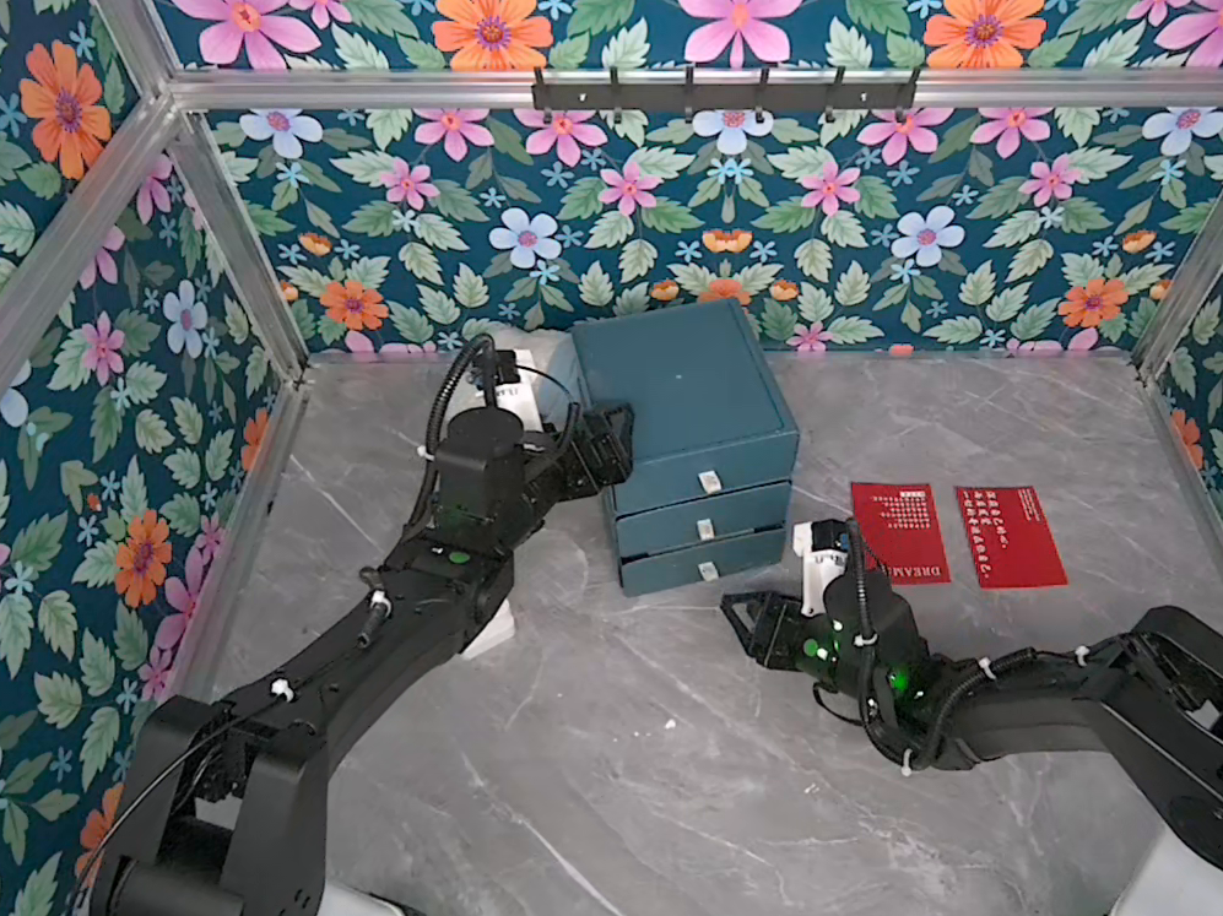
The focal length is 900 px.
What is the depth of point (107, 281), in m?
0.894
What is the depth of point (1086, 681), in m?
0.543
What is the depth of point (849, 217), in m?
1.098
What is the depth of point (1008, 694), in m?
0.648
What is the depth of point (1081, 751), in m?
0.567
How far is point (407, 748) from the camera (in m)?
0.885
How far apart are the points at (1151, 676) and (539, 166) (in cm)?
80.5
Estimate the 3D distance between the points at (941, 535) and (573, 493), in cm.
47.4
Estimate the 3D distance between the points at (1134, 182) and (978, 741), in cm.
73.5
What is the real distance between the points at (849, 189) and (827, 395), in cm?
26.8
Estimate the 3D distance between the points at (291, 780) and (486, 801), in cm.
46.6
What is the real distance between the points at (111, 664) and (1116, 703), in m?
0.906
